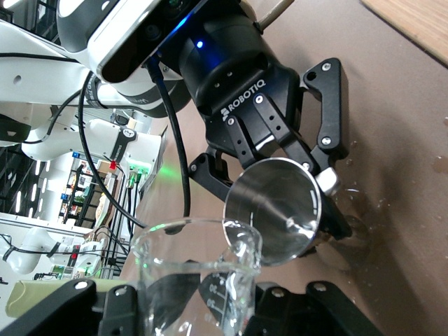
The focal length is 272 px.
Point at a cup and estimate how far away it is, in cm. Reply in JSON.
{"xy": [274, 210], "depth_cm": 15.3}
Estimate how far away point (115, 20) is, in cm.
17.1
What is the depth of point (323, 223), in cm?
14.1
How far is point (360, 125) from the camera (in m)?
0.247
